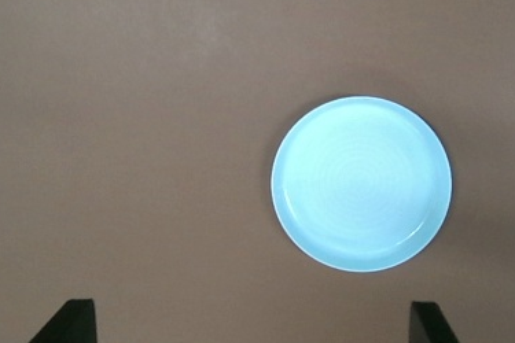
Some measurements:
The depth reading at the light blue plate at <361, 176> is 57 cm.
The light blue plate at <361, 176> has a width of 19 cm.
